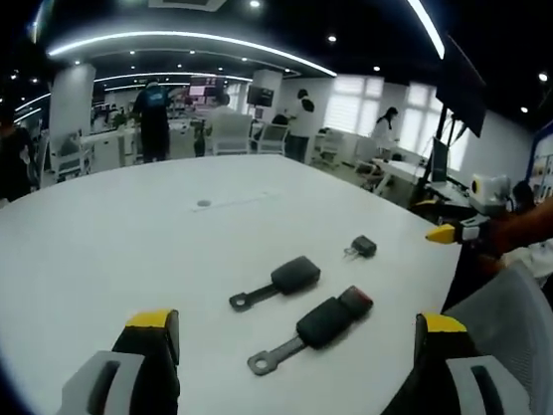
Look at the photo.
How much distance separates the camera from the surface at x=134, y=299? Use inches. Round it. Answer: 10 inches
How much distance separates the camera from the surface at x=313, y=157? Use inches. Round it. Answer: 187 inches
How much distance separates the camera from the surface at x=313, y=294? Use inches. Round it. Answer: 13 inches
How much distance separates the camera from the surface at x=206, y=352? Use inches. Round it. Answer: 8 inches
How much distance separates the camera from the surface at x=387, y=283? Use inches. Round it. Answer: 14 inches
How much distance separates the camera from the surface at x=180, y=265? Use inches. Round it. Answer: 14 inches
